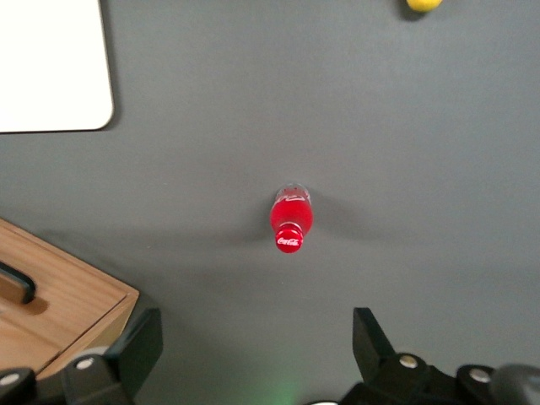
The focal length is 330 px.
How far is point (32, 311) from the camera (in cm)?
41.5
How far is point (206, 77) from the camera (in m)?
0.47
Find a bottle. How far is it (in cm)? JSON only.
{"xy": [291, 214], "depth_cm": 35.6}
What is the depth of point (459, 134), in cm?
46.5
